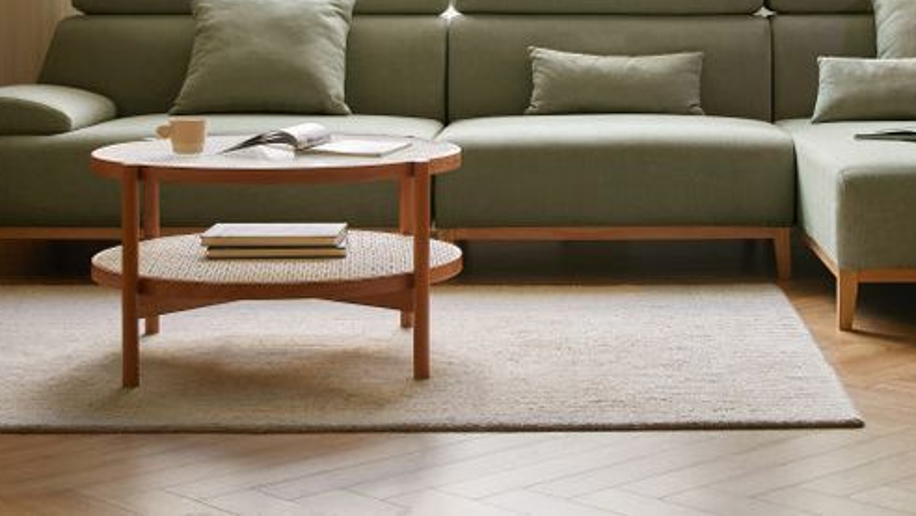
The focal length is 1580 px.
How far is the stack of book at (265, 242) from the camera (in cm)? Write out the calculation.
Edge pixels: (199, 240), (347, 240)
Real size: about 33.0 cm
Apparent size = 347 - 199 = 148 px
Depth = focal length * real size / apparent size = 1580 * 33.0 / 148 = 352.3 cm
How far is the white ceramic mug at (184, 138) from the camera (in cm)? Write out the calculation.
Edge pixels: (156, 134), (206, 134)
Real size: about 11.0 cm
Apparent size = 206 - 156 = 50 px
Depth = focal length * real size / apparent size = 1580 * 11.0 / 50 = 347.6 cm
